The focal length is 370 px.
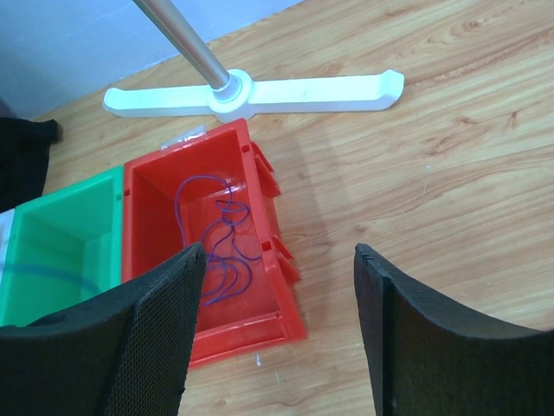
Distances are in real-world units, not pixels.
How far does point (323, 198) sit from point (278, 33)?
24.9 cm

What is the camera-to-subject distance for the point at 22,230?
0.352 metres

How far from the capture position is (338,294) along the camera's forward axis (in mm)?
305

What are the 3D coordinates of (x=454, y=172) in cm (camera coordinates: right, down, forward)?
(15.5, -3.1, 31.6)

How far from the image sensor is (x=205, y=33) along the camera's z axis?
1.653 feet

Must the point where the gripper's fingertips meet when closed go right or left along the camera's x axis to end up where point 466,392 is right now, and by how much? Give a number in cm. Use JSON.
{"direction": "right", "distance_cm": 2.8}

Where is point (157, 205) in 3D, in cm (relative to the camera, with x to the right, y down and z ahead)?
(-11.0, -0.2, 35.2)

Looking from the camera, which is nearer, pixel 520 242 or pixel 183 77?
pixel 520 242

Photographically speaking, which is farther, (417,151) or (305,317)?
(417,151)

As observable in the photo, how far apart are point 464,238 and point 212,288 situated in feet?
0.723

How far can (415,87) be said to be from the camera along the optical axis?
36.7 centimetres

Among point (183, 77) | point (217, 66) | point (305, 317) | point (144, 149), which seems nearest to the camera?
point (305, 317)

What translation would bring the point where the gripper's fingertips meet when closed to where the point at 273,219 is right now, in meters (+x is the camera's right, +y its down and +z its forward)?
(-0.005, -0.009, 0.176)

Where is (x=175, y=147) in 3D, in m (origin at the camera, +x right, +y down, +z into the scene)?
(-0.089, -0.053, 0.331)

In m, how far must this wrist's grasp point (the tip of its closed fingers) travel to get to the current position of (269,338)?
0.149

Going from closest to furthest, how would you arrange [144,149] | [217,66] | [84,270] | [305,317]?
[305,317] < [217,66] < [84,270] < [144,149]

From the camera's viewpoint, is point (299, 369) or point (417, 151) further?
point (417, 151)

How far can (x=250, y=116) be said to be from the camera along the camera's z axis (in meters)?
0.421

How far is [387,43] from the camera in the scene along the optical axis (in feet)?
1.328

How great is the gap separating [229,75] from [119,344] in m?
0.357

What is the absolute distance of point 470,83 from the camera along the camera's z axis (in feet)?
1.142

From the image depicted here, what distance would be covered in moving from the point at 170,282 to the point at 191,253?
0.083ft

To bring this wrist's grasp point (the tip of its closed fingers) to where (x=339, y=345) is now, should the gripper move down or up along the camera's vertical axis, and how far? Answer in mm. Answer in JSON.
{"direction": "down", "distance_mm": 88}

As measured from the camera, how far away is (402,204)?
1.048 feet

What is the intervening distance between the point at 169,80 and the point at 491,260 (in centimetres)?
43.8

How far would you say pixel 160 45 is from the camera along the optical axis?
51.0 cm

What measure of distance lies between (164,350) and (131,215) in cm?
22.8
